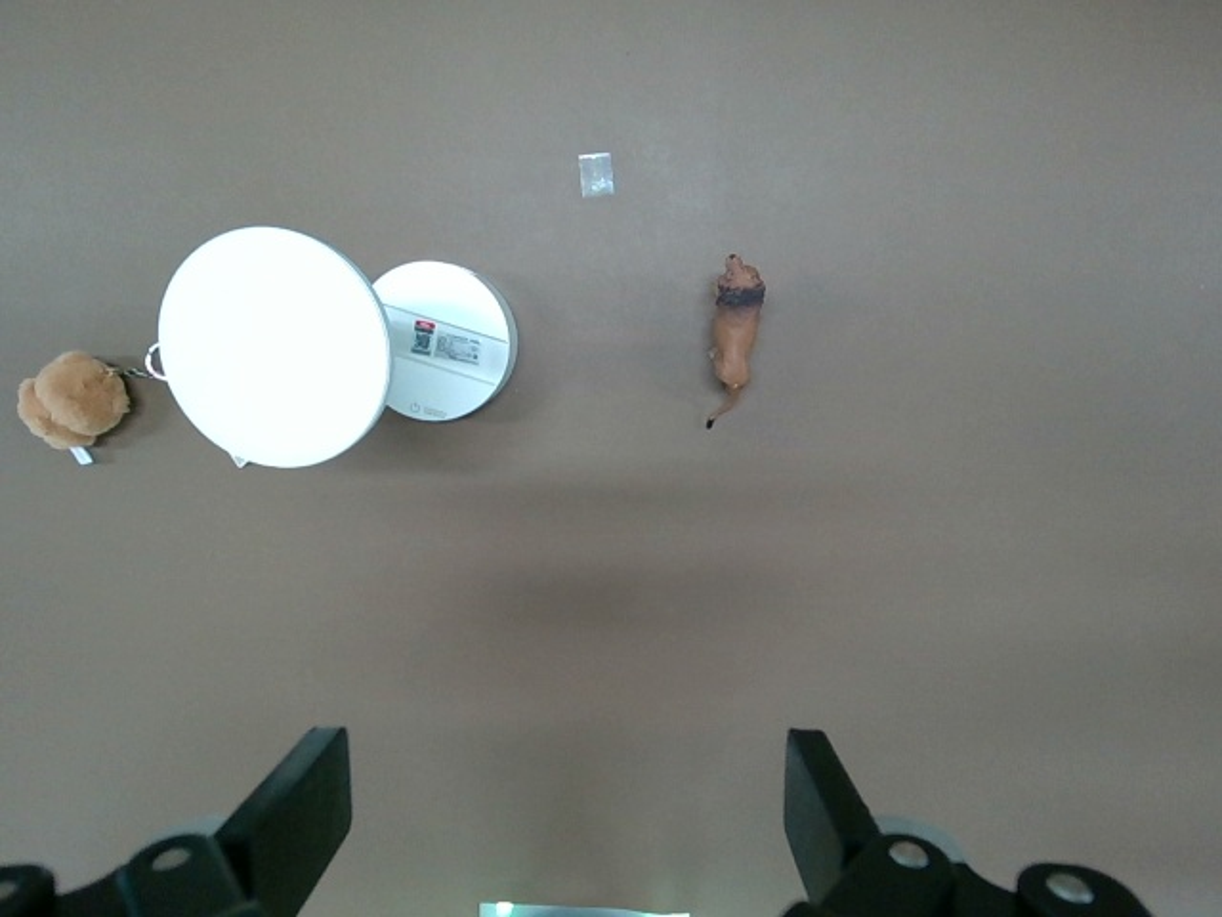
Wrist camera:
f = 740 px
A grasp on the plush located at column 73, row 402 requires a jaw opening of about 0.076 m.
